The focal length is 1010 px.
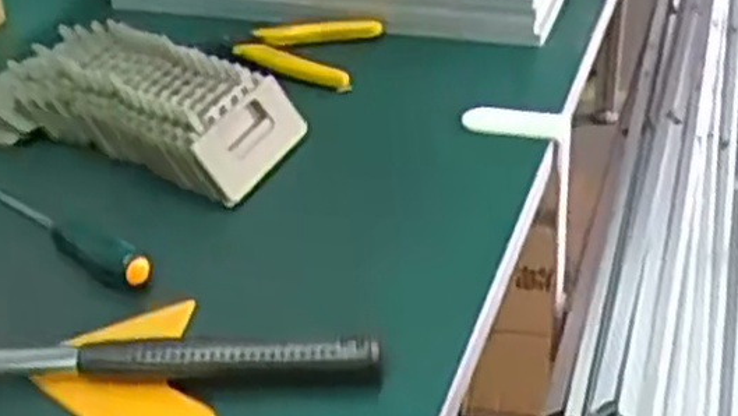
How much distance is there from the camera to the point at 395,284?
0.63m

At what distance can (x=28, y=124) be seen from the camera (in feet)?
2.02

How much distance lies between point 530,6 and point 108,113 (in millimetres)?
276

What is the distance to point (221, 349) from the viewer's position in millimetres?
434

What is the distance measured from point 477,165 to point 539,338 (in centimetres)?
81.8

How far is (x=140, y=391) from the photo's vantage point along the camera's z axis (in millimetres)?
441

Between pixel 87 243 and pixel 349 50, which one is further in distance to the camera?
pixel 349 50

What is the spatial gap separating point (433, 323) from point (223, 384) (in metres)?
0.23

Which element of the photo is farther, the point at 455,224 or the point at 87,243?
the point at 455,224

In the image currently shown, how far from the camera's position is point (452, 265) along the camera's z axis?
2.052 ft

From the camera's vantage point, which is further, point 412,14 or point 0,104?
point 412,14

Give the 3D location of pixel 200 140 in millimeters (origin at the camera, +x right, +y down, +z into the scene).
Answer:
(-92, -37, 549)

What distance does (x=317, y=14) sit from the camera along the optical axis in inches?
29.09

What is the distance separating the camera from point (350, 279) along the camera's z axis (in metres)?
0.64

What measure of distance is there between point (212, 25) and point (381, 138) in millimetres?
235

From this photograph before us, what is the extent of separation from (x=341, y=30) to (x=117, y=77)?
0.576ft

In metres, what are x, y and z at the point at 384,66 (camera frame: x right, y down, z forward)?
(0.010, -0.094, 0.677)

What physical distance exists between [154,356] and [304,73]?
10.79 inches

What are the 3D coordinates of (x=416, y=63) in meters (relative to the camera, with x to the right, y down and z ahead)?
(0.032, -0.097, 0.682)

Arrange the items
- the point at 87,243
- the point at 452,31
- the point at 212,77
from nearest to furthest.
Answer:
the point at 87,243, the point at 212,77, the point at 452,31

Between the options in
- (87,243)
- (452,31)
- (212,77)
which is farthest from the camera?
(452,31)

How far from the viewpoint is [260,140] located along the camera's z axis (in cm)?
58.7

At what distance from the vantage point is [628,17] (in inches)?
47.49
